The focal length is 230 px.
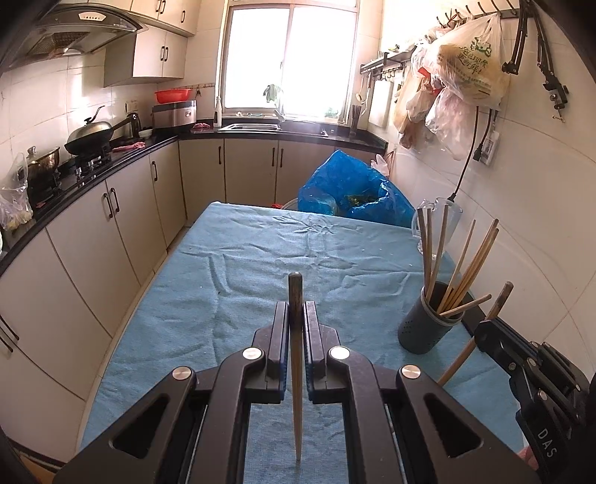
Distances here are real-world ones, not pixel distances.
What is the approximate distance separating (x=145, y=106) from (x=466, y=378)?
7.879 feet

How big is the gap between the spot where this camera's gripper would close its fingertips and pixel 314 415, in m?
0.201

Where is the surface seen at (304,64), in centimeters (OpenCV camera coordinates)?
(7.0, -157.8, 148.8)

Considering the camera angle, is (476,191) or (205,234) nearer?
(205,234)

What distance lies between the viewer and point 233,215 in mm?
586

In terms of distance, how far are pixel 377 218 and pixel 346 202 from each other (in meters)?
0.226

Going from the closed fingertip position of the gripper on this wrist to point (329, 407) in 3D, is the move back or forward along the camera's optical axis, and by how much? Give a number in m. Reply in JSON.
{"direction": "forward", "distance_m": 0.110}

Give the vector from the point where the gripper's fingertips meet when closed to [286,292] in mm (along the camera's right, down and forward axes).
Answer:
(-17, 41, 266)

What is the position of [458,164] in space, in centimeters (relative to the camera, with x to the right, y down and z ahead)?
(58.4, -30.4, 62.8)

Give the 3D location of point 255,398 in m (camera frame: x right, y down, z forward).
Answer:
(-0.014, 0.052, 0.067)

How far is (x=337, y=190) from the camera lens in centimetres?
85.0

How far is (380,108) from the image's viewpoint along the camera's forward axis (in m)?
1.317

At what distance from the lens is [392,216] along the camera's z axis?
0.706 meters

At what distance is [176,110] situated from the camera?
1.161 meters

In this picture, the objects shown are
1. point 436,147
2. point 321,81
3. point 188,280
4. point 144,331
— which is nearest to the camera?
point 144,331

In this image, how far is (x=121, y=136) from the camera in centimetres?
120.1

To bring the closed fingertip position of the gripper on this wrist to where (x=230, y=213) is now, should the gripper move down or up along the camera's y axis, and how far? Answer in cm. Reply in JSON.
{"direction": "up", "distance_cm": 12.9}

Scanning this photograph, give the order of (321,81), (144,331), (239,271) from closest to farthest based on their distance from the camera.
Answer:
(144,331) < (239,271) < (321,81)

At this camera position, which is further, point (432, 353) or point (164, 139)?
point (164, 139)

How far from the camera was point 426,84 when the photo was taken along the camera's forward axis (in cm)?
61.4

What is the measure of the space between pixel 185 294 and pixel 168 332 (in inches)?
3.21

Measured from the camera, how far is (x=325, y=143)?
1.354 m

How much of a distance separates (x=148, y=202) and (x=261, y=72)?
4.765ft

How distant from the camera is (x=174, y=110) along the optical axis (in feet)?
3.791

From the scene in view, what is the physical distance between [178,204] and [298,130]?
3.360ft

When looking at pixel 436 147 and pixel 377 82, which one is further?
pixel 377 82

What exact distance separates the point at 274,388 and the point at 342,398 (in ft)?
0.077
